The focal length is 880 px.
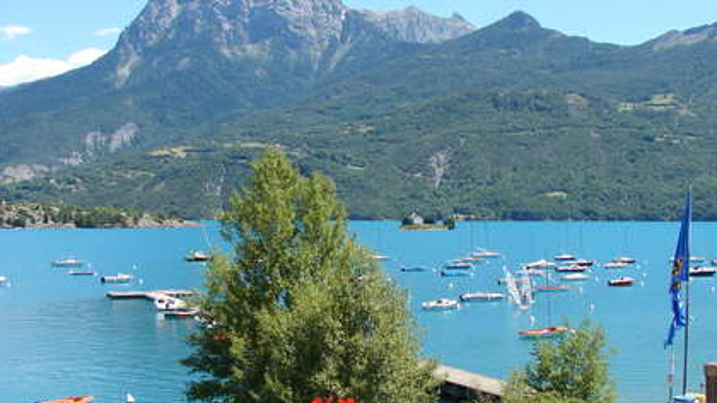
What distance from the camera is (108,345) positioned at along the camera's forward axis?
212 ft

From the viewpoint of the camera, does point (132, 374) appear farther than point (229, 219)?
Yes

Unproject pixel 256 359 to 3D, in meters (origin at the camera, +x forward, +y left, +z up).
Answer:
(25.21, 2.89, -4.51)

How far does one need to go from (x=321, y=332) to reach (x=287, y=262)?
14.7ft

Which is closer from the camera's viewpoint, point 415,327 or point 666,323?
point 415,327

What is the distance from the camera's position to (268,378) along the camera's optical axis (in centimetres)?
2314

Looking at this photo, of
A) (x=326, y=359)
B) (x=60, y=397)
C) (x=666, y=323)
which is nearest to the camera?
(x=326, y=359)

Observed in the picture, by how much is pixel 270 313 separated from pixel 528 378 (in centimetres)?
842

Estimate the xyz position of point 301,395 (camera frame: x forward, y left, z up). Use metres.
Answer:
(23.67, 1.54, -5.20)

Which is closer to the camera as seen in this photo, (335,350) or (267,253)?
(335,350)

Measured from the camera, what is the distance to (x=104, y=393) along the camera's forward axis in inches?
1891

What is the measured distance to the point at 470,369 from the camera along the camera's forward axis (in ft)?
179

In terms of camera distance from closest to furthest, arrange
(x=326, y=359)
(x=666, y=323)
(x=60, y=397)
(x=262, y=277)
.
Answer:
1. (x=326, y=359)
2. (x=262, y=277)
3. (x=60, y=397)
4. (x=666, y=323)

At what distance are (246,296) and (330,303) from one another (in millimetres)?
4327

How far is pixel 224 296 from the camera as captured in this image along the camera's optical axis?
27445mm

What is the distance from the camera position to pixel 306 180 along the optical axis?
93.7ft

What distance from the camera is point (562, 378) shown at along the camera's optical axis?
27208mm

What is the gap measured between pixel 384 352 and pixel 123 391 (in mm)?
29527

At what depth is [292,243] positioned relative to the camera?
91.5ft

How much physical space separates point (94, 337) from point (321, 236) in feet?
153

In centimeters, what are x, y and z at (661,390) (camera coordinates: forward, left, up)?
(4536, -1580, -984)

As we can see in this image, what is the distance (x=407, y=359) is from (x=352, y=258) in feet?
14.9

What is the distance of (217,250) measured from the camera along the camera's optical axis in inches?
1087
